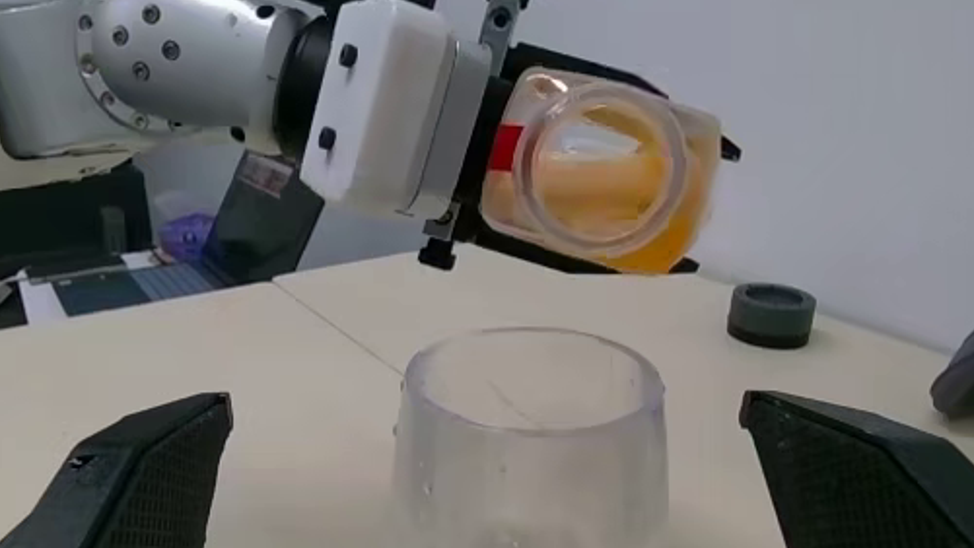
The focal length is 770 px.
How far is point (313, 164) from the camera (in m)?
0.20
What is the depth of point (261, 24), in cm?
22.9
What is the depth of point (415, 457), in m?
0.17
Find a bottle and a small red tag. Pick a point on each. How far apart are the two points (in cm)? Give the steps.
Bottle: at (603, 168), depth ≈ 18.3 cm
Small red tag: at (508, 135), depth ≈ 18.7 cm
Difference across the image ≈ 2.4 cm
Depth difference = 18.7 - 18.3 = 0.4 cm
Distance = sqrt(difference across the image^2 + depth difference^2) = sqrt(2.4^2 + 0.4^2) = 2.4 cm
